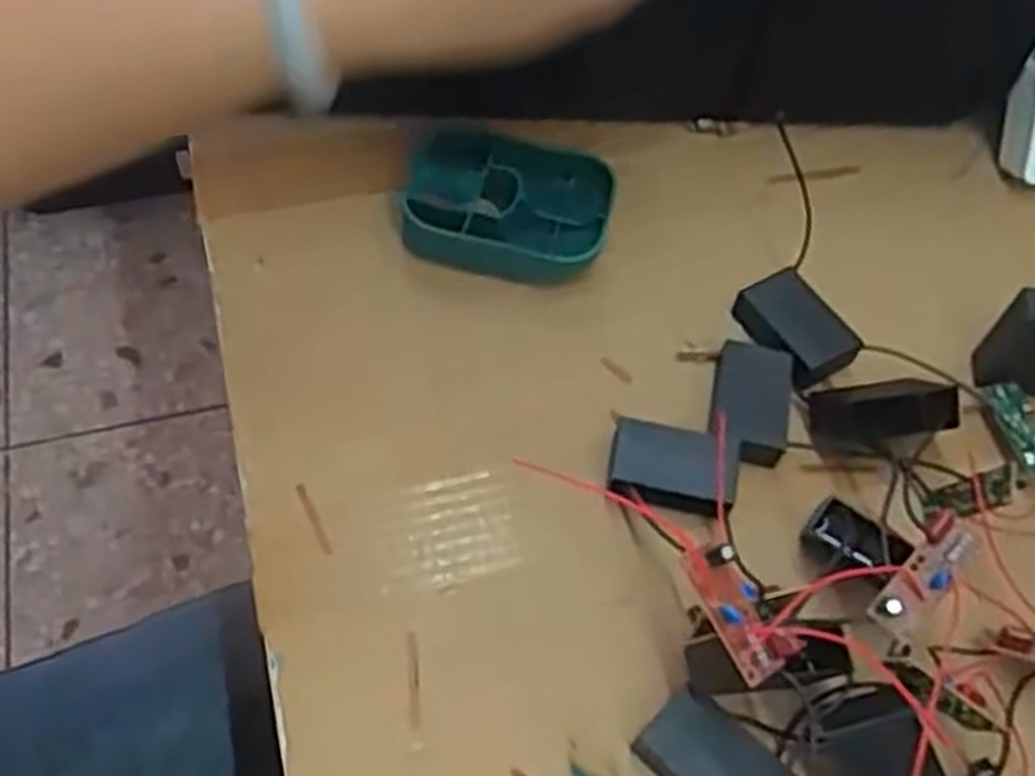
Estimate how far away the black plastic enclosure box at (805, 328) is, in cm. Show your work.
Endpoints: (752, 283), (837, 372)
Real size ≈ 5.3 cm
Size in the image = √((837 - 752)² + (372 - 283)²) = 123 px
Focal length ≈ 1010 px
Depth = focal length · real size / size in the image = 1010 · 5.3 / 123 = 43.5 cm
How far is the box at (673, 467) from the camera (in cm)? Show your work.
Endpoints: (608, 455), (738, 481)
Real size ≈ 5.2 cm
Size in the image = √((738 - 608)² + (481 - 455)²) = 133 px
Depth = focal length · real size / size in the image = 1010 · 5.2 / 133 = 39.5 cm
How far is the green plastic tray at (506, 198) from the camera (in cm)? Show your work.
Endpoints: (403, 185), (607, 232)
Real size ≈ 9.7 cm
Size in the image = √((607 - 403)² + (232 - 185)²) = 209 px
Depth = focal length · real size / size in the image = 1010 · 9.7 / 209 = 46.9 cm
